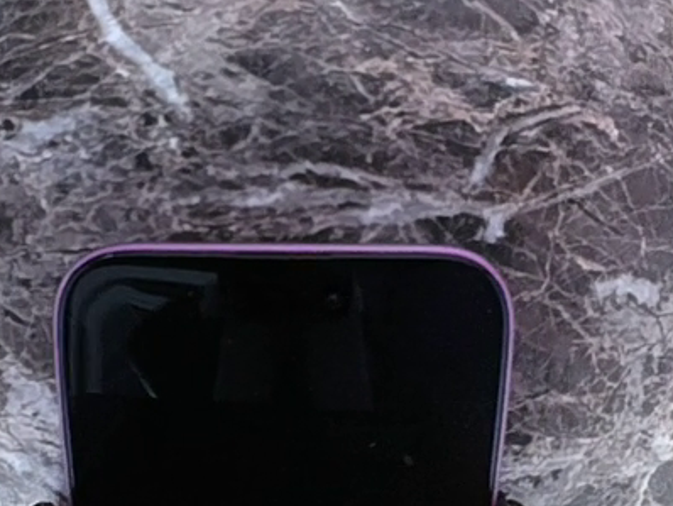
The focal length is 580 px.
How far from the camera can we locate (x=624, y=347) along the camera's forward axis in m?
0.10

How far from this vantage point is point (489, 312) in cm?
9.2

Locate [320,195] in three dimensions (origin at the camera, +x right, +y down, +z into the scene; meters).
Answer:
(-0.003, -0.009, 0.094)

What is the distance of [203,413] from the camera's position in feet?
0.29

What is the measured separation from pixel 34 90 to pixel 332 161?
5.3cm

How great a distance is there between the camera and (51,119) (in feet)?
0.29

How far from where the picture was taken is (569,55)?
0.319 ft

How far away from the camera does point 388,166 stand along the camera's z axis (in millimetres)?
95

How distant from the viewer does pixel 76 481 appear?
8.8 cm

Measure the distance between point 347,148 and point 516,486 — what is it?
69mm

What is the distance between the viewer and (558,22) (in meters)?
0.10

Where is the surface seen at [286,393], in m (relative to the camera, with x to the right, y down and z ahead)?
(-0.008, 0.022, 0.089)

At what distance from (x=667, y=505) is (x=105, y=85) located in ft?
0.46
